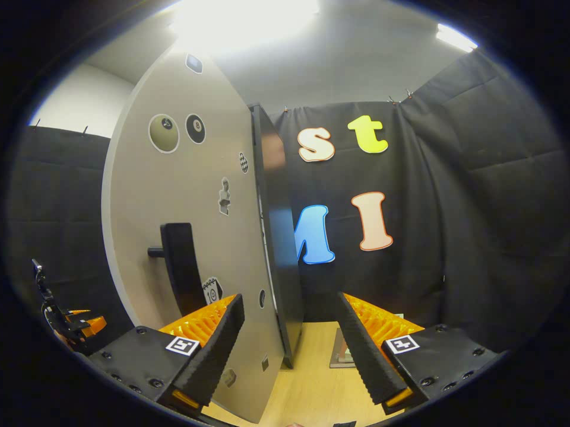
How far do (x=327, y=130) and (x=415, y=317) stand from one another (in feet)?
4.06

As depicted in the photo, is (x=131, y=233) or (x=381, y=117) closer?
(x=131, y=233)

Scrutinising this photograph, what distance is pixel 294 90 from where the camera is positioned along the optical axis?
39.24 inches

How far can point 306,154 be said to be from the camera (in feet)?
3.03

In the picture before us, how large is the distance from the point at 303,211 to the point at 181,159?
694mm

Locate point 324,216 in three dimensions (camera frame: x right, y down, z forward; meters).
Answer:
(0.178, 0.016, 0.841)

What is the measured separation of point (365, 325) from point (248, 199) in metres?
0.30

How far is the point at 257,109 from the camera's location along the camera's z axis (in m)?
0.42

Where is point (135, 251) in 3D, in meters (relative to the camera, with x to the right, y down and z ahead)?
(-0.124, 0.035, 0.118)

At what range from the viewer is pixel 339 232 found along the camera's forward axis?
835mm

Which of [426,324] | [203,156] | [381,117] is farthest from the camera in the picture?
[381,117]

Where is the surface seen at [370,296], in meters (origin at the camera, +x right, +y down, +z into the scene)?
(0.410, 0.452, 0.767)

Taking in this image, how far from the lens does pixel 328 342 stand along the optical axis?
1.887ft

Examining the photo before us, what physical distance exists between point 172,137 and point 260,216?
0.836ft

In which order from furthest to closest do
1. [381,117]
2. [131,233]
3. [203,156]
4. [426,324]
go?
[381,117]
[426,324]
[203,156]
[131,233]

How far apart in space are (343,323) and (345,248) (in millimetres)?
749

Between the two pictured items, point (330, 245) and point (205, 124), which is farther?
point (330, 245)

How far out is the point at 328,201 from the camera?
865 millimetres

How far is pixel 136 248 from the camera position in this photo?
0.392ft

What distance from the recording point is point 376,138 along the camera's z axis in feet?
2.92

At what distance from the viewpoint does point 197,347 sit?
6.2cm

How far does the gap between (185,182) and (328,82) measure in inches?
50.46

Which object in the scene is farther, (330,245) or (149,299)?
(330,245)
